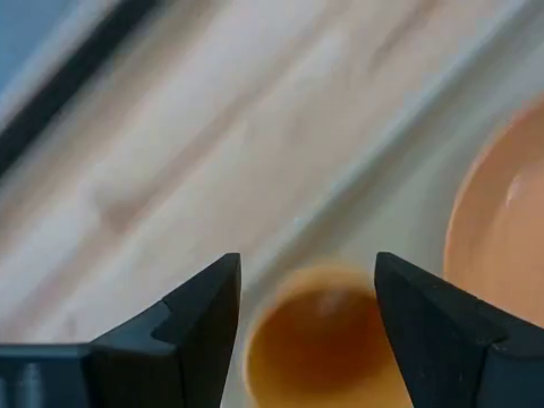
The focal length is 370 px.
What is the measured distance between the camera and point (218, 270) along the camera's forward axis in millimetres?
90

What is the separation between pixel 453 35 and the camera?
23.3 centimetres

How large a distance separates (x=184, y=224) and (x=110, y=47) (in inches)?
5.32

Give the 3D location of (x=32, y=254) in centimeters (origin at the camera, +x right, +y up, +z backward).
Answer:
(-17.4, -3.7, -26.8)

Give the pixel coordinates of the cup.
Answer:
(322, 340)

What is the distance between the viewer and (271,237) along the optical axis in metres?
0.244

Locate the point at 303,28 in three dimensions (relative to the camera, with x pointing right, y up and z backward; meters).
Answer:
(0.021, 0.117, -0.245)

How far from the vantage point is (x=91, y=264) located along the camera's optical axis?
26.2 centimetres

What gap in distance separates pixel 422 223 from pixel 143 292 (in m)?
0.195

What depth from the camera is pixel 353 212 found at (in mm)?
238

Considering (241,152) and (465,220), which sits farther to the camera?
(241,152)

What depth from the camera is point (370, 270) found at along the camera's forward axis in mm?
238

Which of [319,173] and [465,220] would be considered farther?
[319,173]

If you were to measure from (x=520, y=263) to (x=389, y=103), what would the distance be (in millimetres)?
128

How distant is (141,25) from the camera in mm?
257

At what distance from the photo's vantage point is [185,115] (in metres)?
0.254

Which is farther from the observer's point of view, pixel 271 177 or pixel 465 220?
pixel 271 177

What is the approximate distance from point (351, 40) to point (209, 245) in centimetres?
16.7
